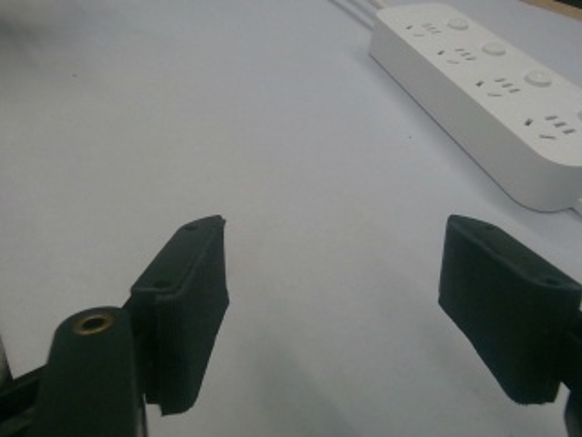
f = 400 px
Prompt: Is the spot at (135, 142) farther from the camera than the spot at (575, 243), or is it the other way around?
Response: That would be the spot at (135, 142).

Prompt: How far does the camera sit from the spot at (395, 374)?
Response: Looks like 5.7 inches.

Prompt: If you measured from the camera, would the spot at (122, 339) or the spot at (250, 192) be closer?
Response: It looks like the spot at (122, 339) is nearer.

